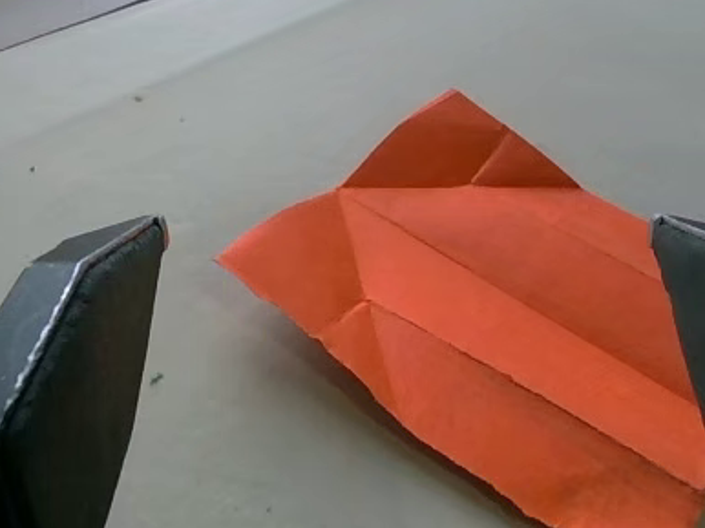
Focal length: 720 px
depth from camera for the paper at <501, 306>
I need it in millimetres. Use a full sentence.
Measured from the camera, the paper at <501, 306> is 222 millimetres away.
